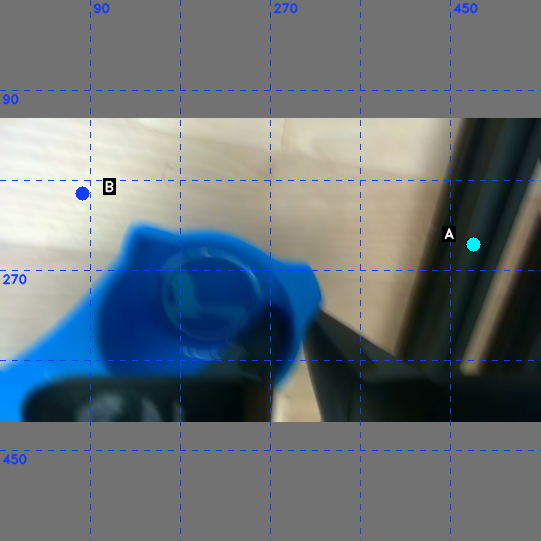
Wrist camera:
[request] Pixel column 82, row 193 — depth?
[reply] About 10.1 centimeters
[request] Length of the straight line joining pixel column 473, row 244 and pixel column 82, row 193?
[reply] About 15.8 centimeters
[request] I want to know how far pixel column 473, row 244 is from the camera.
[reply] About 11.5 centimeters
